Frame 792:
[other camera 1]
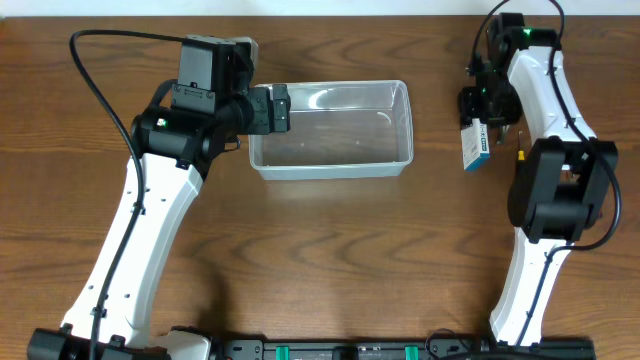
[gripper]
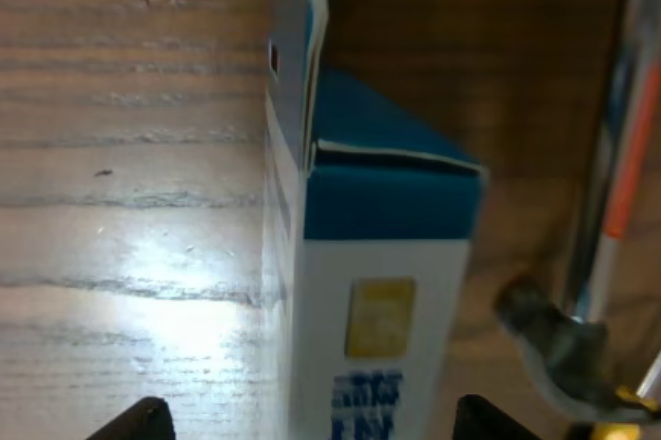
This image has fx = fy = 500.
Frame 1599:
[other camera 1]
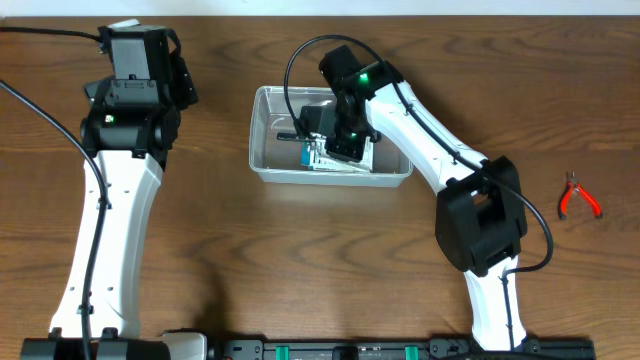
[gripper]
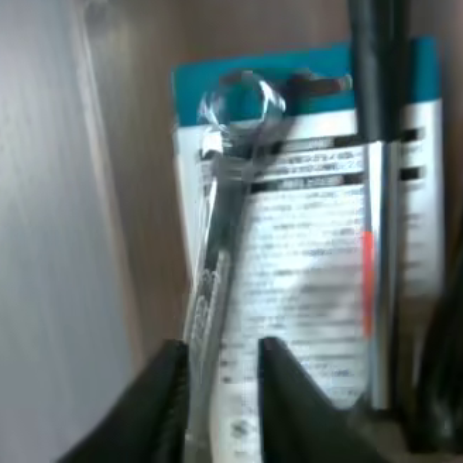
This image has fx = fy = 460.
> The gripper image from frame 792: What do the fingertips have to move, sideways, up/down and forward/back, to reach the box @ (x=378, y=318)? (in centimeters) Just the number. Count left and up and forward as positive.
[-1, +4, -2]
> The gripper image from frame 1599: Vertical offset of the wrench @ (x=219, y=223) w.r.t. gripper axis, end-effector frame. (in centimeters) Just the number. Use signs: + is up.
+1
